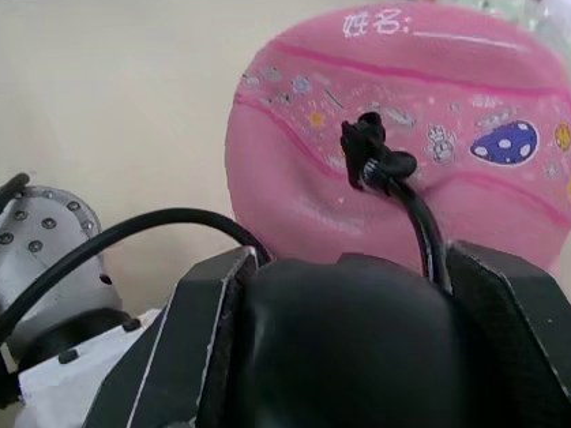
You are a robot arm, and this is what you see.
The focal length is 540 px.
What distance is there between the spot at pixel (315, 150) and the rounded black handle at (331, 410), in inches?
8.0 inches

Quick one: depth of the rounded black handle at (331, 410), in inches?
Roughly 2.4 inches.

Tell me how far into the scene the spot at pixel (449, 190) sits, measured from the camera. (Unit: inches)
About 8.9 inches from the camera.

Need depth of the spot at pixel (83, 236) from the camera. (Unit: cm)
Looks like 23.5 centimetres.

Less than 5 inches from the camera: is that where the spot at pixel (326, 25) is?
No

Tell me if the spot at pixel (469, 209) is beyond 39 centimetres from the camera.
No

